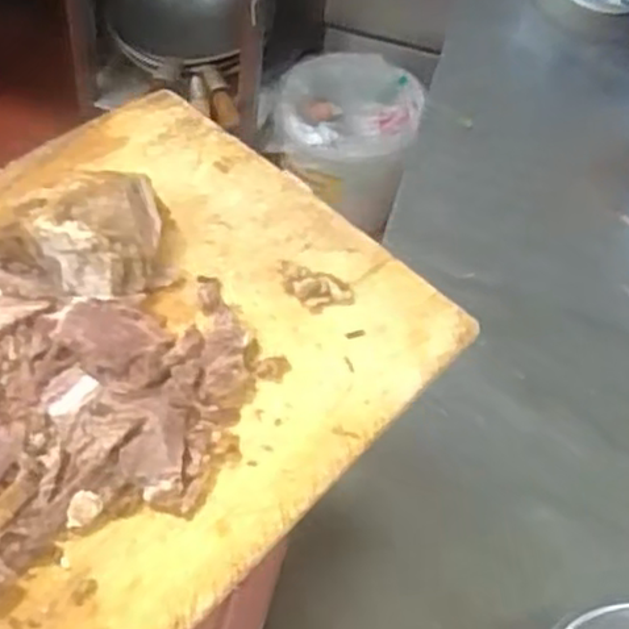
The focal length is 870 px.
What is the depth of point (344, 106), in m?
1.51
